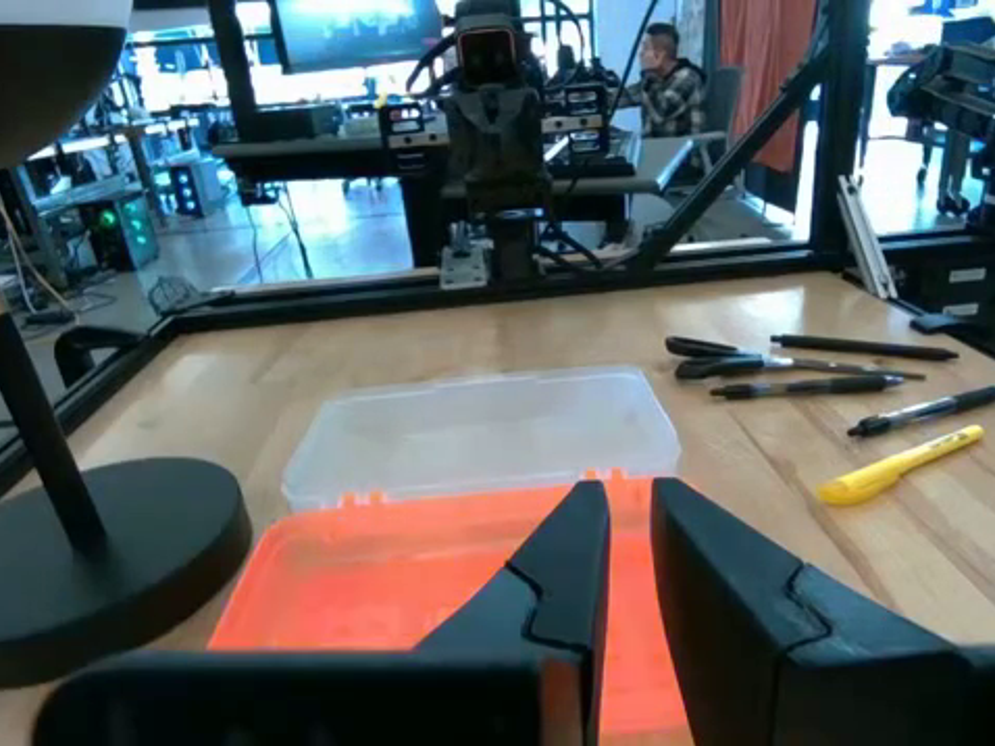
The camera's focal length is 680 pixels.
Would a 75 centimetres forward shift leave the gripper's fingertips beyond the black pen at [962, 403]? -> Yes
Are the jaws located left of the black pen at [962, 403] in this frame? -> Yes
